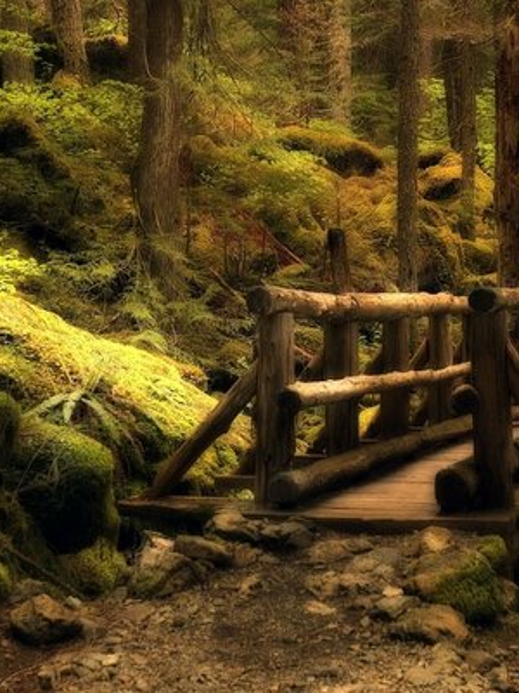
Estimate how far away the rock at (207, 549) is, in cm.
645.7
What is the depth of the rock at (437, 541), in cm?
649.6
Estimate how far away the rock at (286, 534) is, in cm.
671.5
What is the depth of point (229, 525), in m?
6.79
